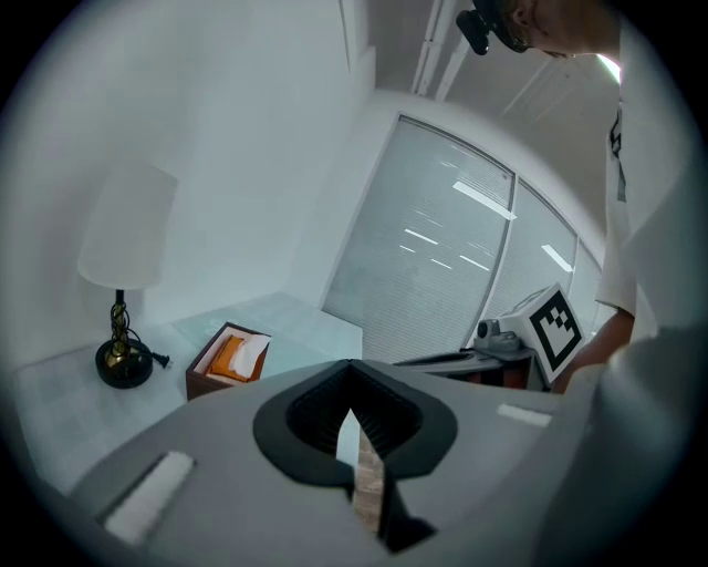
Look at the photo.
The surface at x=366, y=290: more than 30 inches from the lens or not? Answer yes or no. Yes
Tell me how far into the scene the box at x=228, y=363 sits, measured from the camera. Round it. Approximately 10 inches.
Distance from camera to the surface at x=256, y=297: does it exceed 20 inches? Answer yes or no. Yes
